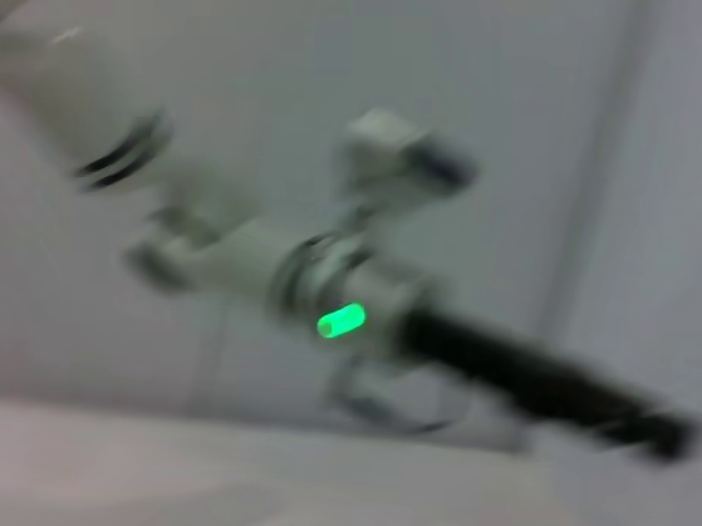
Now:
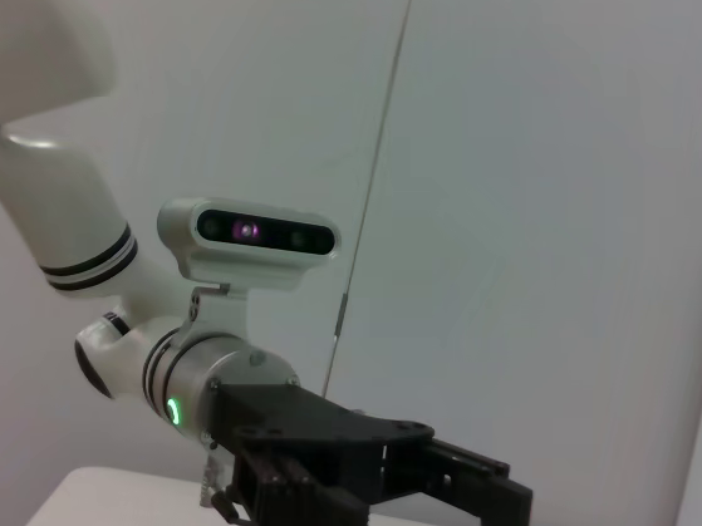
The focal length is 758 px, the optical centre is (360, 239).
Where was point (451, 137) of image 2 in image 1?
[354, 61]
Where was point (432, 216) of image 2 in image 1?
[337, 140]
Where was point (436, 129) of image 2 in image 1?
[339, 54]
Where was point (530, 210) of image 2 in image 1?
[431, 132]
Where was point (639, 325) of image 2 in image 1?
[531, 237]
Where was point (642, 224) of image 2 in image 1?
[534, 142]
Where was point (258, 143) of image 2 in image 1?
[160, 70]
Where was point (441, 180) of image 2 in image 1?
[345, 104]
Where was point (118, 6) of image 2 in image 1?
out of view
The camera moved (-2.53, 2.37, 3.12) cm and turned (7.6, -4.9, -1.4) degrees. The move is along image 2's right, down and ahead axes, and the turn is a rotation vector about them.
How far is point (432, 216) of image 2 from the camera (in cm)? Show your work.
Same point in image 1: (337, 140)
Lens distortion: small
Without the rotation = (337, 140) rotated by (-7.6, 4.9, 1.4) degrees = (403, 241)
Parallax in x = 403 - 432 = -29 px
Pixels from centre = 403 - 360 = 43 px
Depth = (focal length * move right - pixels from centre * move ahead) / parallax = (758 * (-2.53) - 43 * 3.12) / (-29) = (-1917.74 - 134.16) / (-29) = -2051.9 / (-29) = 70.8 cm
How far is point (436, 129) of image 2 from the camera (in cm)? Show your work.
Same point in image 1: (339, 54)
Lens distortion: small
Without the rotation = (339, 54) rotated by (-7.6, 4.9, 1.4) degrees = (407, 158)
Parallax in x = 407 - 436 = -29 px
Pixels from centre = 407 - 360 = 47 px
Depth = (focal length * move right - pixels from centre * move ahead) / parallax = (758 * (-2.53) - 47 * 3.12) / (-29) = (-1917.74 - 146.64) / (-29) = -2064.38 / (-29) = 71.2 cm
